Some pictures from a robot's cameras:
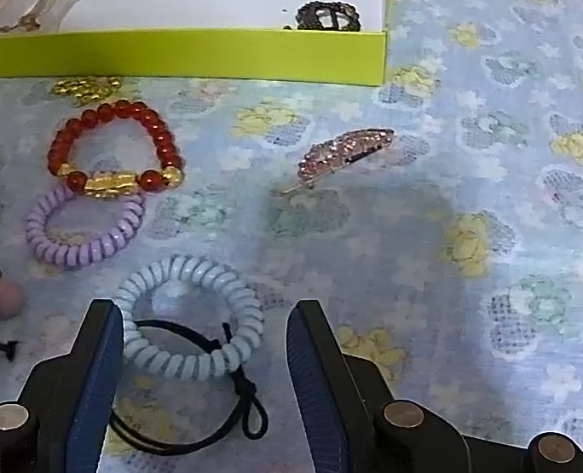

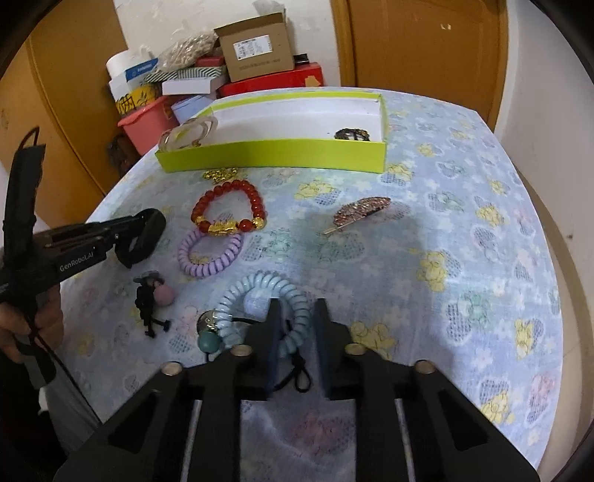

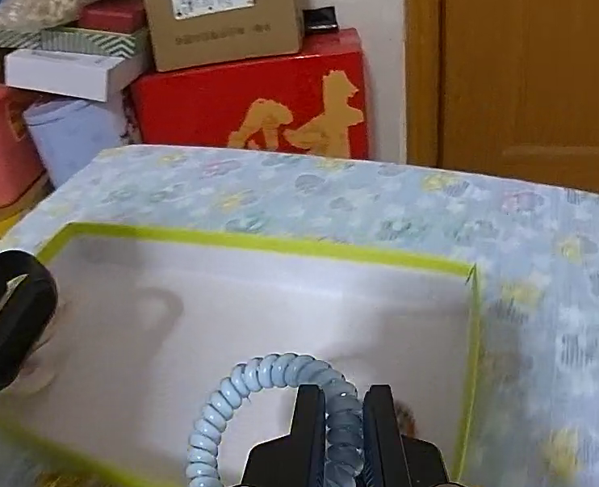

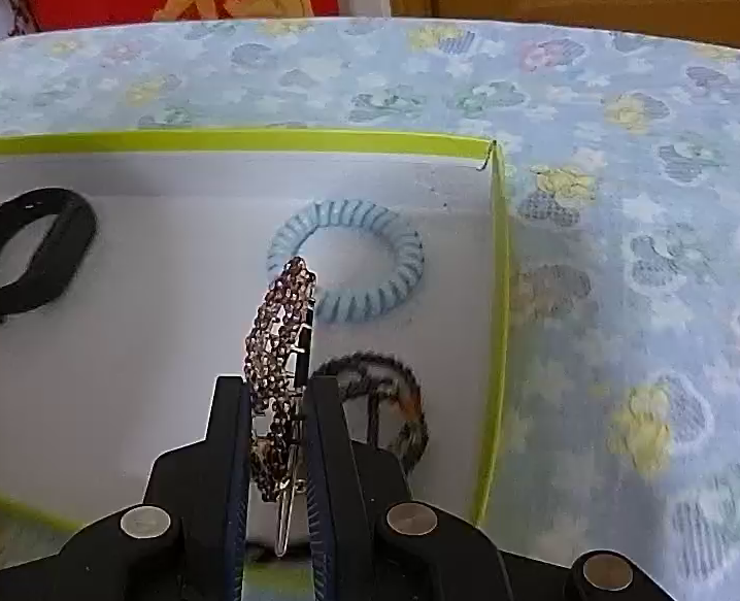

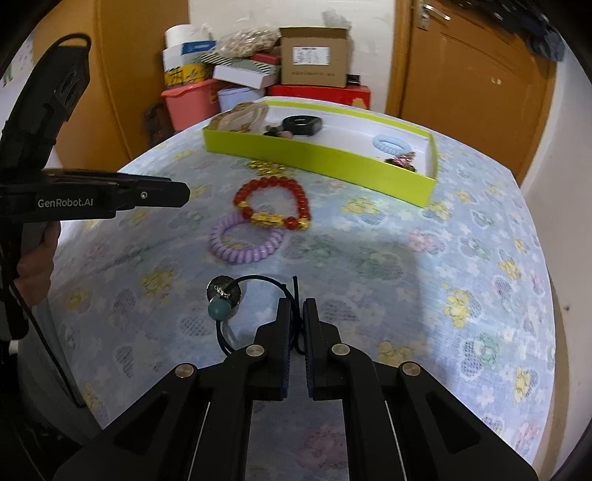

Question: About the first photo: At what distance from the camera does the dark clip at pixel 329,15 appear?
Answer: The dark clip at pixel 329,15 has a depth from the camera of 0.292 meters.

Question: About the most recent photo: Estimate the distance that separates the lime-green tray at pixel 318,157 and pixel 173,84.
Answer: A straight line from the lime-green tray at pixel 318,157 to pixel 173,84 would be 0.896 meters long.

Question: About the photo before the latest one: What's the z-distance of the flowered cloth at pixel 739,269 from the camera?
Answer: The flowered cloth at pixel 739,269 sits 0.207 meters from the camera.

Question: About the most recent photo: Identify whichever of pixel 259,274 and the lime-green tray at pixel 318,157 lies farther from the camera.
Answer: Of pixel 259,274 and the lime-green tray at pixel 318,157, the one farther from the camera is the lime-green tray at pixel 318,157.

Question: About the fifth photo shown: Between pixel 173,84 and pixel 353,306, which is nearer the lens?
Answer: Between pixel 353,306 and pixel 173,84, the one that comes first in depth is pixel 353,306.

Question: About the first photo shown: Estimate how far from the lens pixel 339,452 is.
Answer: Pixel 339,452 sits 0.079 meters from the camera.

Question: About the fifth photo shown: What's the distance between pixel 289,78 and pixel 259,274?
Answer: A straight line from pixel 289,78 to pixel 259,274 would be 0.860 meters long.

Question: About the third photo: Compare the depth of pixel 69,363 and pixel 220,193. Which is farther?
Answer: Of pixel 69,363 and pixel 220,193, the more distant from the viewpoint is pixel 220,193.

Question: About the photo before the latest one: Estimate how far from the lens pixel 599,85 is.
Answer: Measured from the camera, pixel 599,85 is 0.281 meters away.

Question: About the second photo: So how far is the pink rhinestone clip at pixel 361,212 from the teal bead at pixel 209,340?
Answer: A string stretched from the pink rhinestone clip at pixel 361,212 to the teal bead at pixel 209,340 would measure 0.133 meters.

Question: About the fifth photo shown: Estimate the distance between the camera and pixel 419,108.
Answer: Seen from the camera, pixel 419,108 lies at a depth of 0.741 meters.

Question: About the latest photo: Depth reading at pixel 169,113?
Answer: The camera depth at pixel 169,113 is 0.747 meters.

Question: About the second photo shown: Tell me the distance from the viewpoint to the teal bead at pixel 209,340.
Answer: The camera sees the teal bead at pixel 209,340 at a depth of 0.114 meters.

